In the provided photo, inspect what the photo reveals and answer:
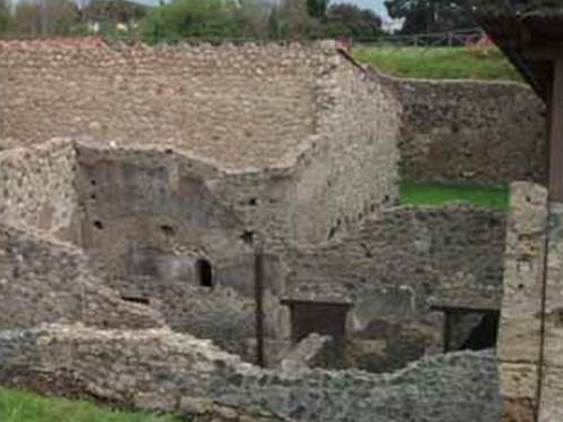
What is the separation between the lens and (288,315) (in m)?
18.8

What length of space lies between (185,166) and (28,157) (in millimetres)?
2495

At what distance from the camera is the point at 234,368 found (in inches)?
543

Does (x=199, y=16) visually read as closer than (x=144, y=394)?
No

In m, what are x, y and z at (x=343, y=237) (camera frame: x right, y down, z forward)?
(0.95, 0.41, 18.40)

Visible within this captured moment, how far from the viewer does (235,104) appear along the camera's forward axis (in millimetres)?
22111

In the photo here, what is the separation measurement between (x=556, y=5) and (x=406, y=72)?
7235mm

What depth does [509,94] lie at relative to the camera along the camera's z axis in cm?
3345

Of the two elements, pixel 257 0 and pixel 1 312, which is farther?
pixel 257 0

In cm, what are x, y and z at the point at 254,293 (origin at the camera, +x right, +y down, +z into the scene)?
(-42, 128, 1878)

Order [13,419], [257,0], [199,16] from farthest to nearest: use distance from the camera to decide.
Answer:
1. [257,0]
2. [199,16]
3. [13,419]

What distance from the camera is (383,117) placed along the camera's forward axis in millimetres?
26050

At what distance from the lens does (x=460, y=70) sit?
38454 millimetres

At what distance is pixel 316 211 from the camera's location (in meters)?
20.6

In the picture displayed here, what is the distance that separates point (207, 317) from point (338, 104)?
217 inches

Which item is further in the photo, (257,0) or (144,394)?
(257,0)

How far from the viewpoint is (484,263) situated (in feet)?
58.8

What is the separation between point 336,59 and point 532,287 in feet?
35.0

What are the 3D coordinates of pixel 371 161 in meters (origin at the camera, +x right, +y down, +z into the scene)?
(1.89, -1.03, 25.29)

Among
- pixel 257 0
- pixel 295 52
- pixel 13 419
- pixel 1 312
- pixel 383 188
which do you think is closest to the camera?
pixel 13 419

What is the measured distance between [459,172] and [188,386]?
21043mm

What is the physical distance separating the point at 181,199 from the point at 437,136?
16.1m

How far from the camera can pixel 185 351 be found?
13866 millimetres
